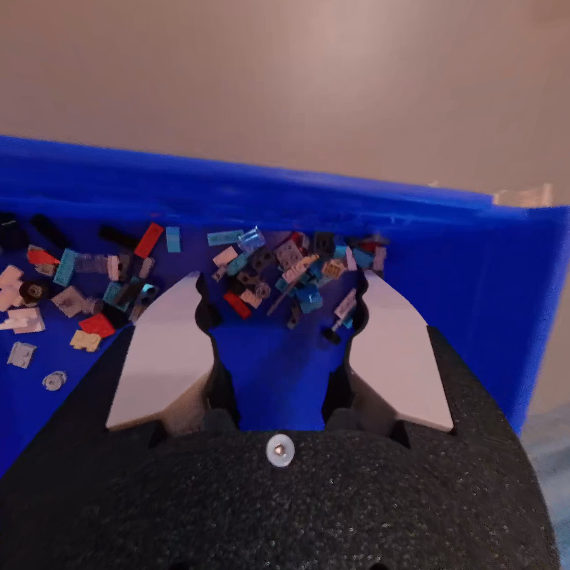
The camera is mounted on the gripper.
[request] how far away is the loose bricks at pixel (289, 254) from the camera in this shot
[reply] Around 165 mm.
[request] Ranking the blue bin at pixel (308, 197) and pixel (443, 562) by distance from the camera, which comes out farther?
[reply] The blue bin at pixel (308, 197).
[request] Pixel (311, 325) — depth?
[reply] Around 189 mm.
[request] Work out how far pixel (108, 451) is from the camera's viewpoint.
[reply] Around 53 mm.
